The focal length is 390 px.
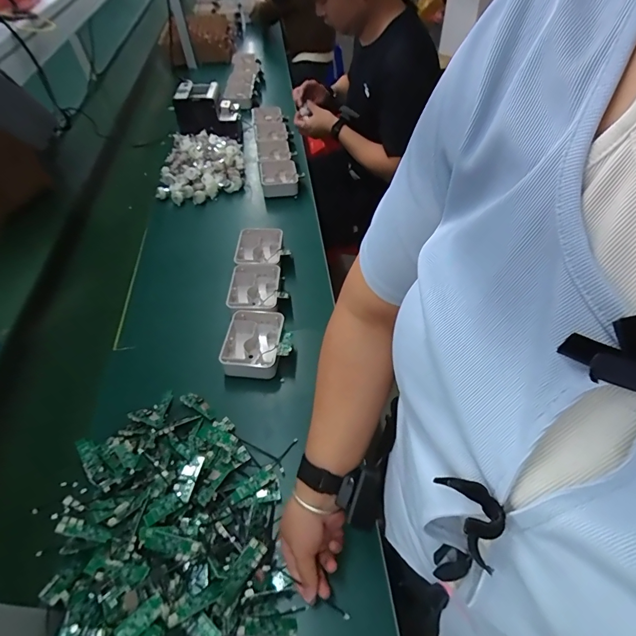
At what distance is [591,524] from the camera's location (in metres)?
0.157

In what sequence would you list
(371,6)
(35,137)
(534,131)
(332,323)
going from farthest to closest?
1. (371,6)
2. (35,137)
3. (332,323)
4. (534,131)

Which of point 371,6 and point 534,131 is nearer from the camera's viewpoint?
point 534,131

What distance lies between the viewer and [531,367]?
0.593 feet

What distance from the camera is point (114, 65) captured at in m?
1.713

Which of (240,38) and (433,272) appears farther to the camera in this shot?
(240,38)

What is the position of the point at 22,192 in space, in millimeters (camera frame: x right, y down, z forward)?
(-749, -317, 992)

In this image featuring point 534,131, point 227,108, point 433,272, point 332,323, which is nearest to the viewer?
point 534,131

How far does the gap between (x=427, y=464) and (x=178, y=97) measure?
3.988 feet

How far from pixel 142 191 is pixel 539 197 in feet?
4.327

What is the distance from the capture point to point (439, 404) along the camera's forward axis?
223 mm

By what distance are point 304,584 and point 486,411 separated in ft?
1.247

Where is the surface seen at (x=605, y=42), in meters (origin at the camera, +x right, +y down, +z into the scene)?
(0.122, -0.117, 0.166)

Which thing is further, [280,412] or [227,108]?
[227,108]

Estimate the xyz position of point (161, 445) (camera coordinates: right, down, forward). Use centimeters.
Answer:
(-23.9, 19.5, 59.9)

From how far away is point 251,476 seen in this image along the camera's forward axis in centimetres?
58.1

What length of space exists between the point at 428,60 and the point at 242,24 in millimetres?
1318

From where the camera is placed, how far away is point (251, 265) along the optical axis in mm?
829

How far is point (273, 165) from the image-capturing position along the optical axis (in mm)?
1066

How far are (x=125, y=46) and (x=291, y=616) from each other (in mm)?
2331

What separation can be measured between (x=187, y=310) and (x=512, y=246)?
96.5cm

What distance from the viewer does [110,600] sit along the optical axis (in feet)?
1.352

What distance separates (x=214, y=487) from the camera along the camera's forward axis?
547 millimetres
